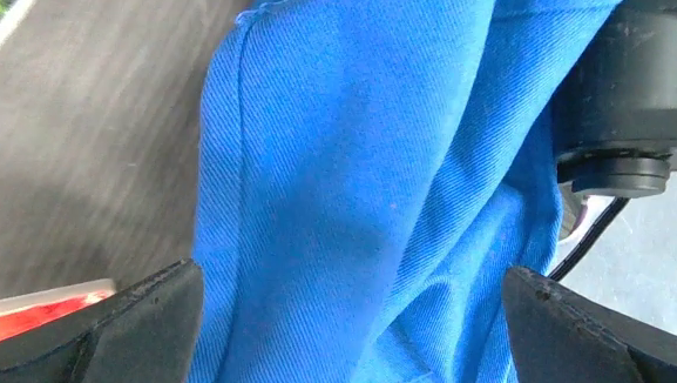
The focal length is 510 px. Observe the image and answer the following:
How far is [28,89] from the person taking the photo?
0.224m

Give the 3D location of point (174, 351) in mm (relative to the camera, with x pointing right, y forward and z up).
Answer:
(-41, 127, -40)

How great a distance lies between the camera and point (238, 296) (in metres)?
0.193

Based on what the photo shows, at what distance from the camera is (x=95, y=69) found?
23.6 cm

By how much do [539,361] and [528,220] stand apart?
157mm

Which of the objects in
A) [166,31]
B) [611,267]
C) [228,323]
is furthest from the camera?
[611,267]

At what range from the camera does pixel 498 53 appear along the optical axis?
0.655 ft

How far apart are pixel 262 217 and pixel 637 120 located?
0.506ft

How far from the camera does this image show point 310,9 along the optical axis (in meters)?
0.170

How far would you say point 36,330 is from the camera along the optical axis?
94 millimetres

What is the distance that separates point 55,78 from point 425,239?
0.177 m

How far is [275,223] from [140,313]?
0.082m

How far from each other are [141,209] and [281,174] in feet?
0.305

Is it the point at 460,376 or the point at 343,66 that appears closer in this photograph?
the point at 343,66

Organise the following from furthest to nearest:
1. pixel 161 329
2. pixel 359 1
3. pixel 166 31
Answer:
pixel 166 31 > pixel 359 1 > pixel 161 329

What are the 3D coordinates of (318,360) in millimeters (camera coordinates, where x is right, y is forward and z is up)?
(-7, 182, -61)

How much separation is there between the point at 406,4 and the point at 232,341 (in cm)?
13.5

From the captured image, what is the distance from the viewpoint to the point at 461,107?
0.567 feet

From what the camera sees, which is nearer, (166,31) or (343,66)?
(343,66)

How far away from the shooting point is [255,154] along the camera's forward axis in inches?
7.15

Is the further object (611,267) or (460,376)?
(611,267)

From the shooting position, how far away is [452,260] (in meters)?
0.236

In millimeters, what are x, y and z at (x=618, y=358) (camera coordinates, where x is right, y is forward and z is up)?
(46, 80, -27)
